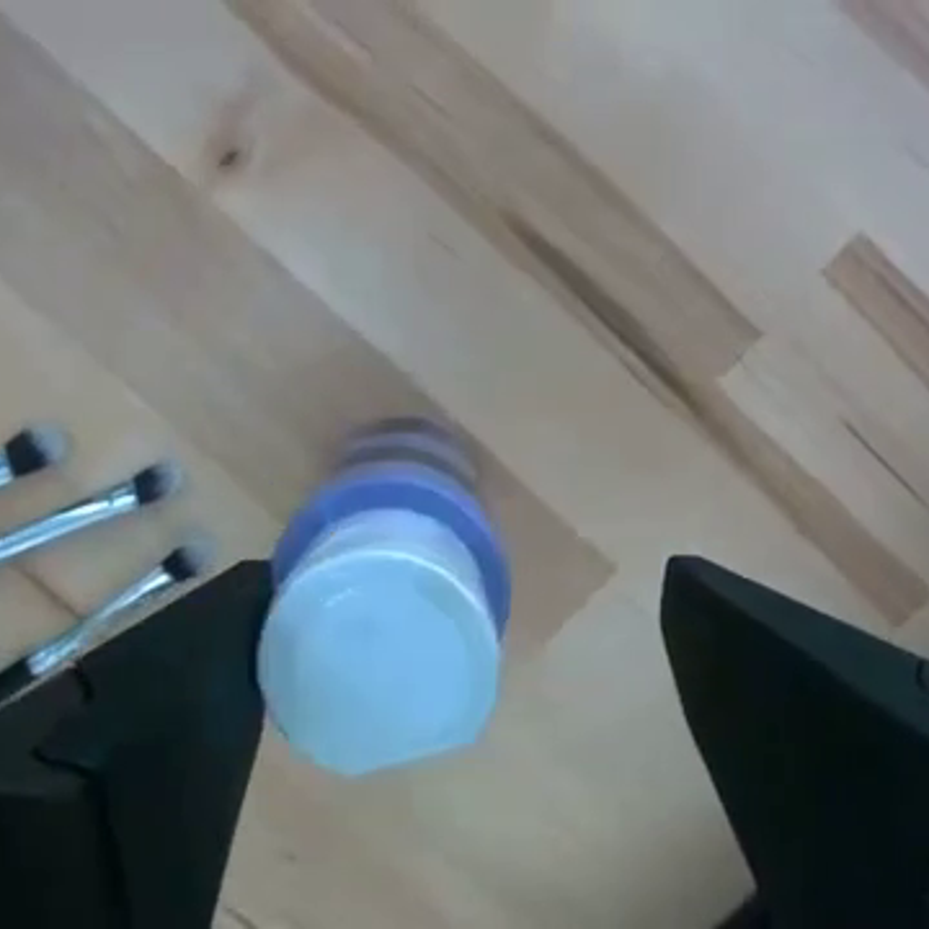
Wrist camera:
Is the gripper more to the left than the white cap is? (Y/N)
N
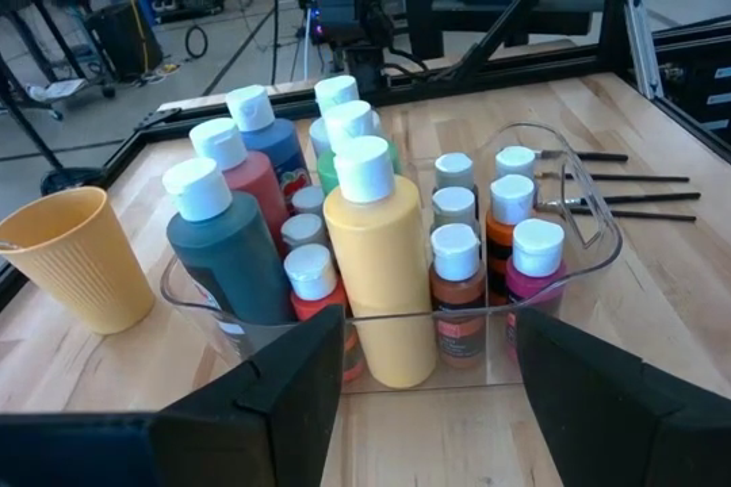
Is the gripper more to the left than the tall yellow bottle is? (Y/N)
N
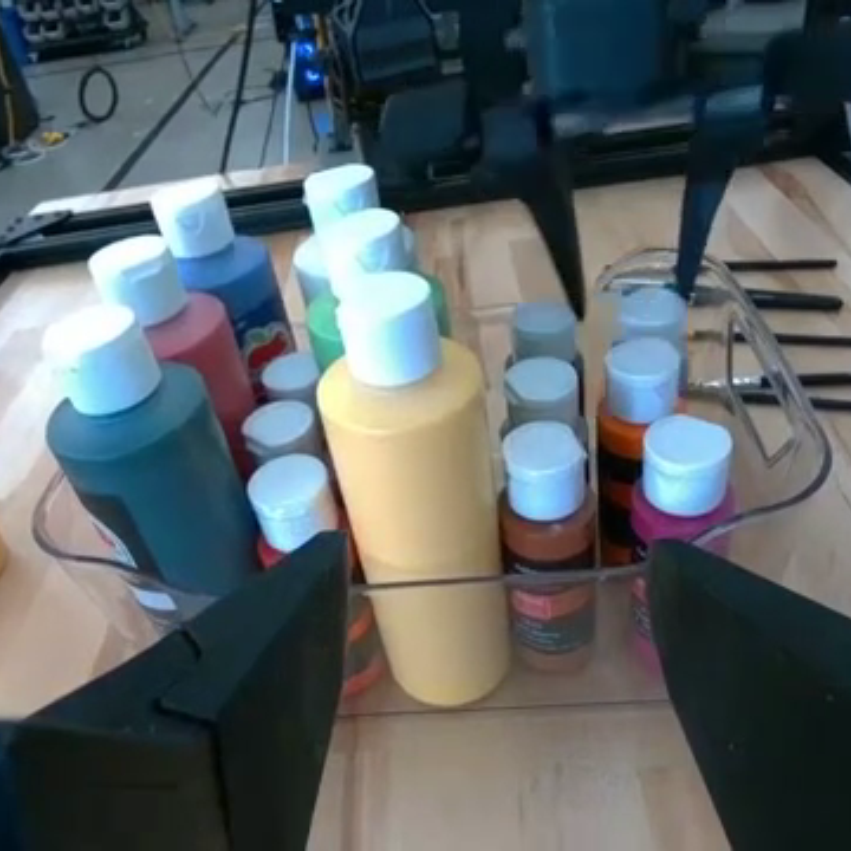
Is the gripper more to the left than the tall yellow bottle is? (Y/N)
N
